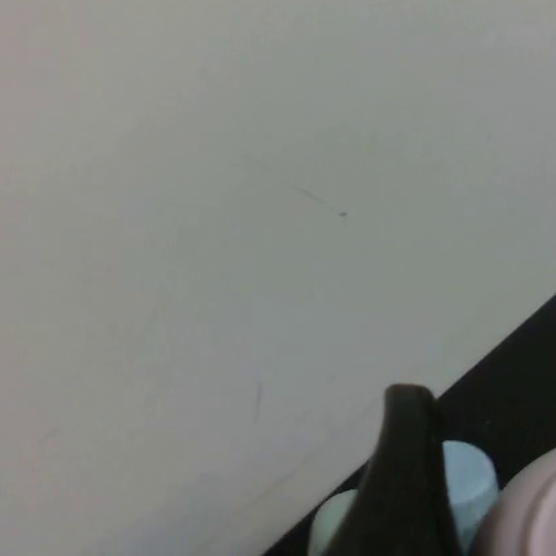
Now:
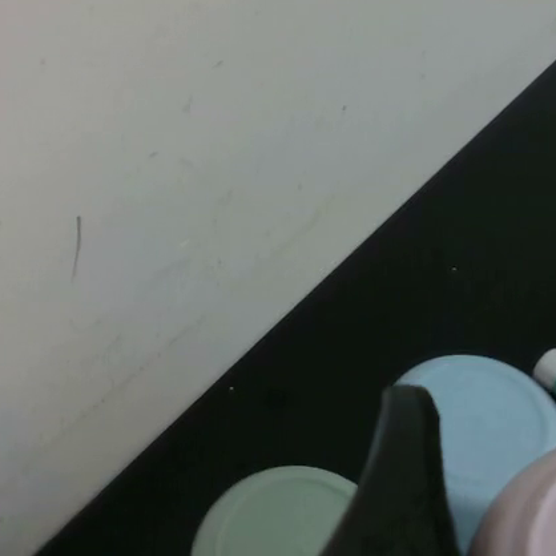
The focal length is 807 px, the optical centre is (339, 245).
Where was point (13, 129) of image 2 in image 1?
[237, 345]
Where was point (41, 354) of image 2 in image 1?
[245, 465]
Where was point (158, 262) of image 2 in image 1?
[304, 412]
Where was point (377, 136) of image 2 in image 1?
[433, 332]
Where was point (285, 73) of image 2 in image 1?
[368, 303]
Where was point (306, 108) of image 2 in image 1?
[383, 320]
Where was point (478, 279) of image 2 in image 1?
[510, 422]
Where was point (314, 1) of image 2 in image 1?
[381, 264]
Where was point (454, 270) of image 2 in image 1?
[494, 417]
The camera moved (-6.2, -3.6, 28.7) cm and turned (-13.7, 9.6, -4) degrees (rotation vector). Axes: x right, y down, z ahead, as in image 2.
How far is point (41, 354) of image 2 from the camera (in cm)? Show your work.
Same point in image 1: (245, 465)
Lens distortion: small
Corrected for the turn = (245, 465) rotated by (13.7, -9.6, 4) degrees = (101, 259)
Disparity in y = 259 - 354 = -95 px
Pixels from centre = 259 - 245 = 14 px
Depth = (focal length * move down - pixels from centre * move ahead) / disparity = (807 * (-3.6) - 14 * 28.7) / (-95) = (-2905.2 - 401.8) / (-95) = -3307 / (-95) = 34.8 cm
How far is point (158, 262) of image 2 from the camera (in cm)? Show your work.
Same point in image 1: (304, 412)
Lens distortion: small
Corrected for the turn = (304, 412) rotated by (13.7, -9.6, 4) degrees = (163, 210)
Disparity in y = 210 - 262 = -52 px
Pixels from centre = 210 - 245 = -35 px
Depth = (focal length * move down - pixels from centre * move ahead) / disparity = (807 * (-3.6) - (-35) * 28.7) / (-52) = (-2905.2 - (-1004.5)) / (-52) = -1900.7 / (-52) = 36.6 cm
